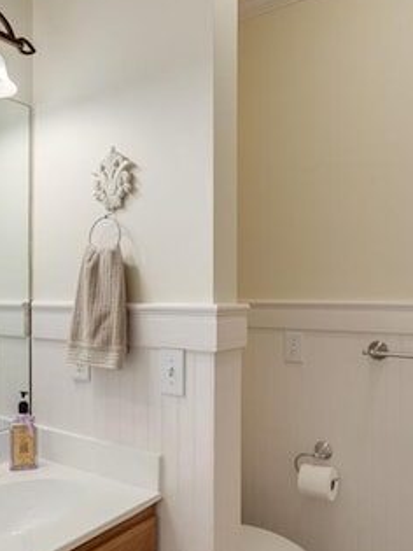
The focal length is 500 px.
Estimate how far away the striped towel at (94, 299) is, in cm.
148.3
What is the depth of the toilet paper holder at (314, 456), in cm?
204.9
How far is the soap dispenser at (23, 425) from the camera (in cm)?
163.0
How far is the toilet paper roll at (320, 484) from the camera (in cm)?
189.6
